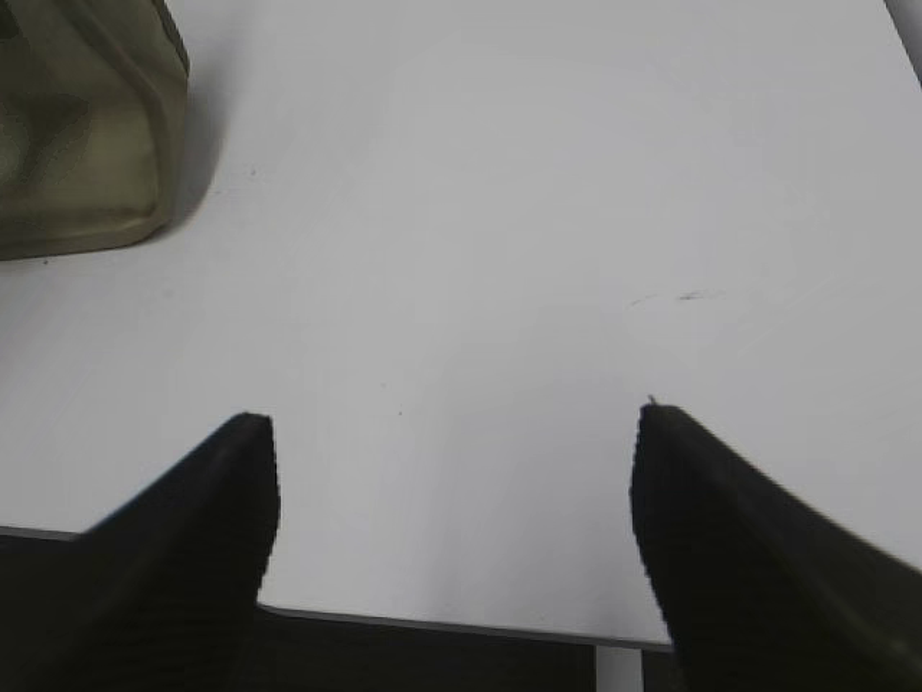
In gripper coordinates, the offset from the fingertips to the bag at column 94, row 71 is 16.3 centimetres to the left, 4.1 centimetres up and 25.2 centimetres forward.
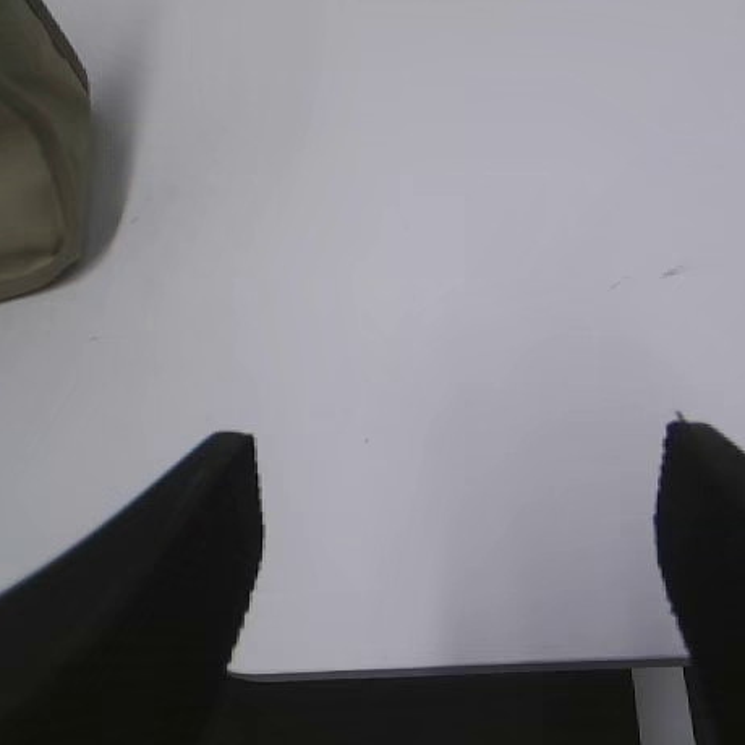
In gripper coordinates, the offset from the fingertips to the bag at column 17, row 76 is 18.2 centimetres to the left, 3.0 centimetres up and 25.6 centimetres forward.
